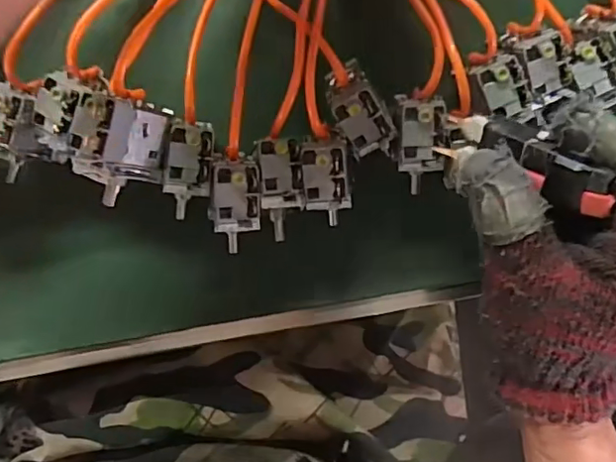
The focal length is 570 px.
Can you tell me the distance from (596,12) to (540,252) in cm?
15.6

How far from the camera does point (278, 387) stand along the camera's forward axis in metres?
0.372

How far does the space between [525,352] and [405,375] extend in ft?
0.550

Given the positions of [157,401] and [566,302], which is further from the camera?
[157,401]

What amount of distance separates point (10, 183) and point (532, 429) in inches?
12.74

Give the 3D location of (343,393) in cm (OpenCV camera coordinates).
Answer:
(2.5, 11.5, 40.2)

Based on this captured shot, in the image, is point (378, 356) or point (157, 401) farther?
point (378, 356)

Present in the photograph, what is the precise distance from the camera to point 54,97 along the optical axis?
296 millimetres

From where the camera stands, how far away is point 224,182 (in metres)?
0.299

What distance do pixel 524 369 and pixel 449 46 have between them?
165 millimetres

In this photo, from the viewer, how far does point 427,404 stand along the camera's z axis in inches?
17.03

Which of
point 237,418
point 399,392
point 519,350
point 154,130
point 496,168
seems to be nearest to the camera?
point 496,168

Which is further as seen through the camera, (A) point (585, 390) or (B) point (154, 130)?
(B) point (154, 130)

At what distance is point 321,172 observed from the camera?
300mm

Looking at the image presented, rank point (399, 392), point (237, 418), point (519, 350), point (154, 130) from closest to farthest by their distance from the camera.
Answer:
point (519, 350) → point (154, 130) → point (237, 418) → point (399, 392)

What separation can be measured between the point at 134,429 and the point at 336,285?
16.6 centimetres

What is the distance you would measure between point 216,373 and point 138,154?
193 mm

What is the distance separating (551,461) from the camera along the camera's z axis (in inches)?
11.31

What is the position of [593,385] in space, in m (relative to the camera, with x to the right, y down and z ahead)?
(0.134, 0.072, 0.266)

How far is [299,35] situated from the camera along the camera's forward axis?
292 mm

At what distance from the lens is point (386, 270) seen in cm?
36.1

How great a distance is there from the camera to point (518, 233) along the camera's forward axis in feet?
0.808

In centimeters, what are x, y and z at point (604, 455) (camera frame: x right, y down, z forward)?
(14.9, 11.3, 28.6)
